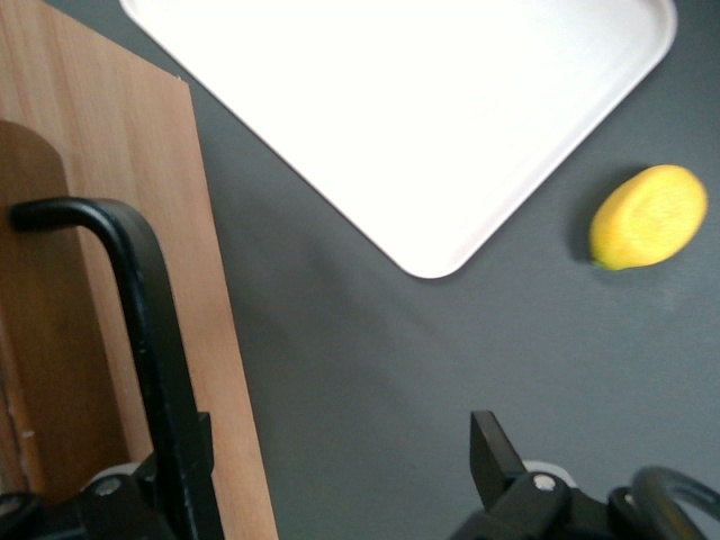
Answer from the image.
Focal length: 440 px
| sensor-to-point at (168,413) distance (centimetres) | 11.1 |
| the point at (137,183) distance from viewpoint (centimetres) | 20.7 |
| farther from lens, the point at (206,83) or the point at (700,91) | point at (206,83) |
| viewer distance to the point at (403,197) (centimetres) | 35.7 |
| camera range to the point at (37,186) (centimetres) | 14.1 |
